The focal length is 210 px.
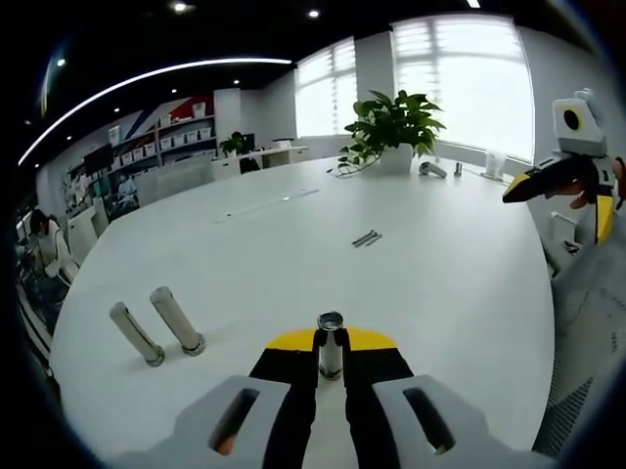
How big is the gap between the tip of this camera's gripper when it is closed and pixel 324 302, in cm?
8.4

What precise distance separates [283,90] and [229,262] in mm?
5000

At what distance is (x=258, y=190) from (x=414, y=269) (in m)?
0.537

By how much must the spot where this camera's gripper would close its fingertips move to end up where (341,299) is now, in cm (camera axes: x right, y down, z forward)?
(1.1, 0.2, 8.6)

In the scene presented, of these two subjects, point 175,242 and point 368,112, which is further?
point 368,112

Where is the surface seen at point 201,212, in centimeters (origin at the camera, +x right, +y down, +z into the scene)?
(-33.3, -7.0, 47.3)

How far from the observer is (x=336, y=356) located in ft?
0.384

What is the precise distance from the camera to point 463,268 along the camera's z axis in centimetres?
22.9

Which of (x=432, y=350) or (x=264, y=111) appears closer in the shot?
(x=432, y=350)

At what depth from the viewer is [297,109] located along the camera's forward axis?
145.16 inches

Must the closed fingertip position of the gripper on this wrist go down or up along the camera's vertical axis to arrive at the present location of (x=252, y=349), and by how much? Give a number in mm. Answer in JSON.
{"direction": "down", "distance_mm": 34}

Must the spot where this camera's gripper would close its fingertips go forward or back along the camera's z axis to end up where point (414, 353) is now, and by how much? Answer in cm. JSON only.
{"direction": "forward", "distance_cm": 2.3}

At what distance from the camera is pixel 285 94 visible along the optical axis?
12.404 feet

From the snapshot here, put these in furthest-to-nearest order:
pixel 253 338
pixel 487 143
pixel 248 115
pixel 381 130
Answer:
1. pixel 248 115
2. pixel 487 143
3. pixel 381 130
4. pixel 253 338

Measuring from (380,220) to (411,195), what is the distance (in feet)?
0.662

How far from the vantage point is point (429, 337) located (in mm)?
149

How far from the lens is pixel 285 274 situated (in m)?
0.242

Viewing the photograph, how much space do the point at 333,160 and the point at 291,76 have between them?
3891 millimetres

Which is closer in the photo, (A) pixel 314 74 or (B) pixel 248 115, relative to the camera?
(A) pixel 314 74

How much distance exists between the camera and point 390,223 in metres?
0.358

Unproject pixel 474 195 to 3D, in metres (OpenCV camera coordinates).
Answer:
(0.471, -0.137, 0.531)

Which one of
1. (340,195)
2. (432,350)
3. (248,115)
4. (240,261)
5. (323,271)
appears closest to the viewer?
(432,350)

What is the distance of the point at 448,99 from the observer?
65.02 inches

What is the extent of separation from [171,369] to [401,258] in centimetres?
28.8

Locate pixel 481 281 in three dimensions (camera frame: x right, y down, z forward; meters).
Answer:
(0.191, 0.053, 0.200)

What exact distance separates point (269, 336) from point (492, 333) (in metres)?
0.209

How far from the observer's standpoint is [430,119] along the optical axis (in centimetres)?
62.2
